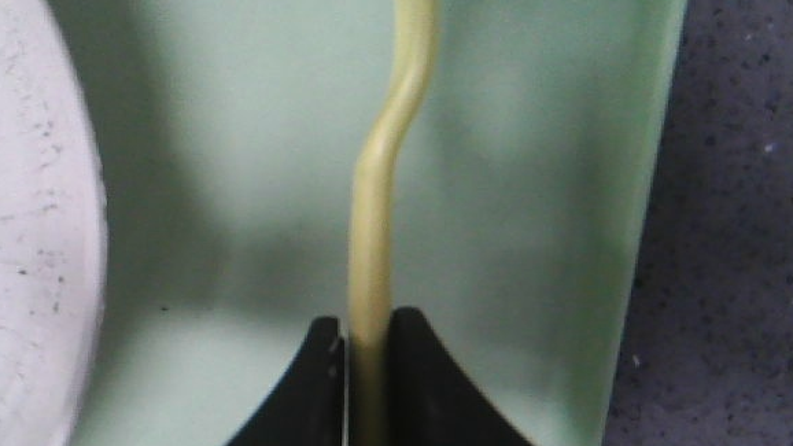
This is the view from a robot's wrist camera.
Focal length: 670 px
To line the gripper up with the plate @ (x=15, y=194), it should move 76 mm left and 18 mm up.
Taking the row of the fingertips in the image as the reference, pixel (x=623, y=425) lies below it.
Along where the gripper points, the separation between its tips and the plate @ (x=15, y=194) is 35 mm.
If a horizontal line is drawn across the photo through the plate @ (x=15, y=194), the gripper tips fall below it.
